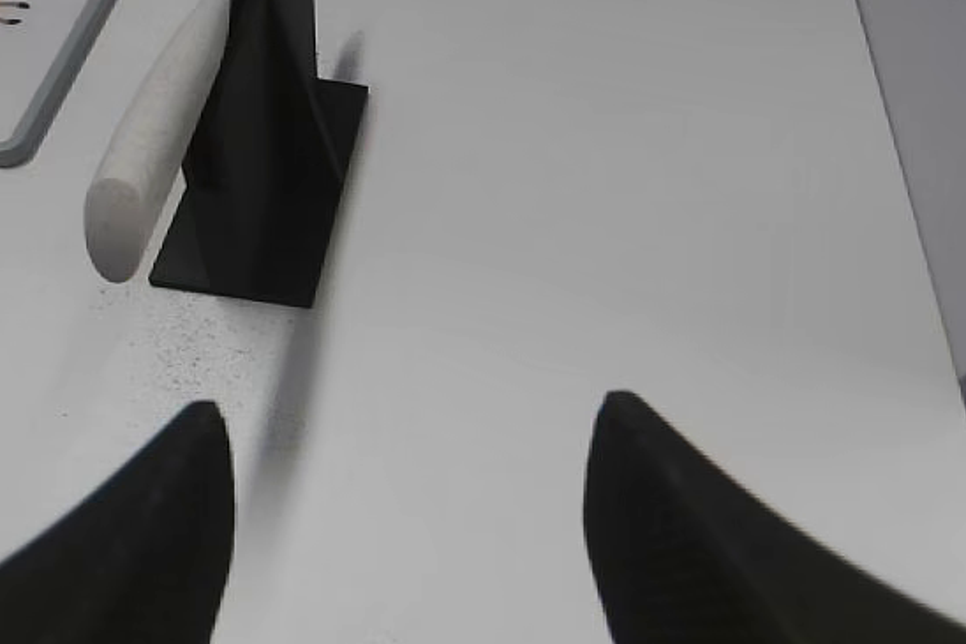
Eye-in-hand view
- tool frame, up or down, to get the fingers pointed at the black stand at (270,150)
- Down
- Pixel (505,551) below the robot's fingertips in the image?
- Yes
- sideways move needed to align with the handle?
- Left by 8.0 centimeters
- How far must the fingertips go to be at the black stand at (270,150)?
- 30.3 centimeters
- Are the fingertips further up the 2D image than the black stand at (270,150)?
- No
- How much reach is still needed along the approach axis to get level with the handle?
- 15.0 centimeters
